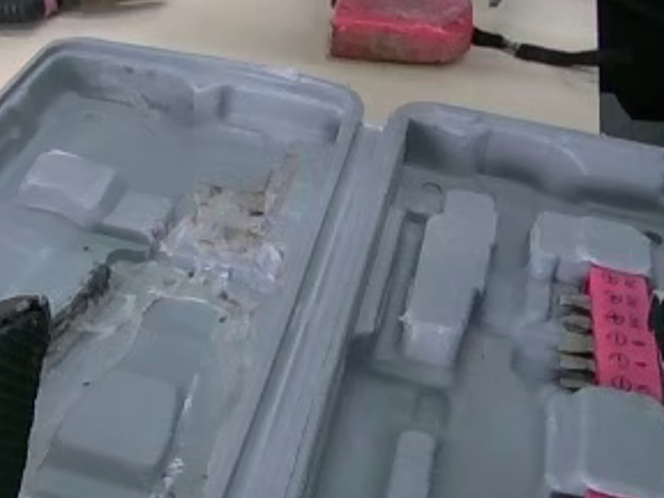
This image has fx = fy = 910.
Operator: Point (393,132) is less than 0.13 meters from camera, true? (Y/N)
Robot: N
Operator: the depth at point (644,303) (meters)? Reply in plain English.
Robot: Seen from the camera, point (644,303) lies at a depth of 0.252 meters.
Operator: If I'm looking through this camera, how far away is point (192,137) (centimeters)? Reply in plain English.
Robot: From the lens, point (192,137) is about 31.1 centimeters away.
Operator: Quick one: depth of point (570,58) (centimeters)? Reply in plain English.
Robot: In camera coordinates, point (570,58) has a depth of 37.9 centimeters.
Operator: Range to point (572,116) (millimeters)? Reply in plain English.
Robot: Point (572,116) lies at roughly 356 millimeters from the camera.
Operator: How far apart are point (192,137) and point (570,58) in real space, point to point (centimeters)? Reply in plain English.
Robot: The actual distance between point (192,137) and point (570,58) is close to 16.6 centimeters.
